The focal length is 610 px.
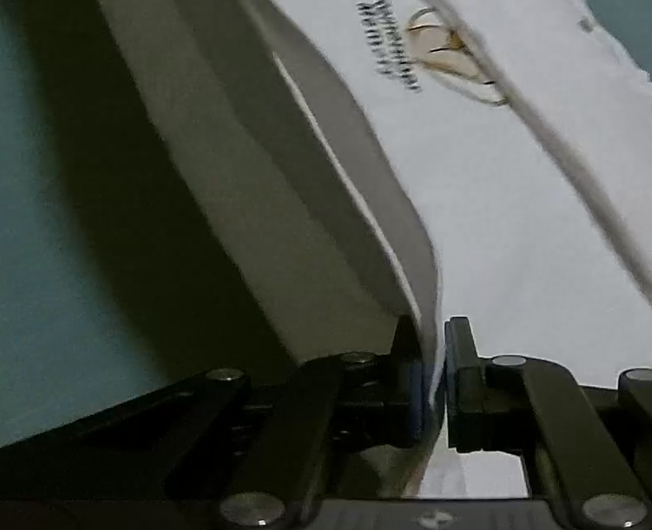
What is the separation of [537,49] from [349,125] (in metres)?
0.31

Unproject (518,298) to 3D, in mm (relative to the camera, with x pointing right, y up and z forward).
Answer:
(89, -17, 278)

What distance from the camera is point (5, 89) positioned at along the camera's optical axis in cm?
21.0

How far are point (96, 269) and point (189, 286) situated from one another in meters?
0.03

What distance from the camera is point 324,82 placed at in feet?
0.42

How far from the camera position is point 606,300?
0.31m

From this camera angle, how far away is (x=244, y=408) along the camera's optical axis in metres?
0.09

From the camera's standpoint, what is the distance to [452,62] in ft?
1.12

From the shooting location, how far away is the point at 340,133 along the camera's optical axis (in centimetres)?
12.7

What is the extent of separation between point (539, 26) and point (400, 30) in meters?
0.14

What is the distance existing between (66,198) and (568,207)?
0.26 meters

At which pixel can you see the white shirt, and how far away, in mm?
[523,150], 331 mm

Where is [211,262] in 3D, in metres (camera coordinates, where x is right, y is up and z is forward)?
(-0.042, 0.000, 0.222)

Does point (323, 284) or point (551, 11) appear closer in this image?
point (323, 284)

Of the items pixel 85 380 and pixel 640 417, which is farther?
pixel 85 380

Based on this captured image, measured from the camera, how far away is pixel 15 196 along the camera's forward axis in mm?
197

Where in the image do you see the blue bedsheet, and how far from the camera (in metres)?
[4,199], 0.195 metres

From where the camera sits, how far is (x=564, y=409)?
7.8cm

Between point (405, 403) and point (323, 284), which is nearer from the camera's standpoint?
point (405, 403)
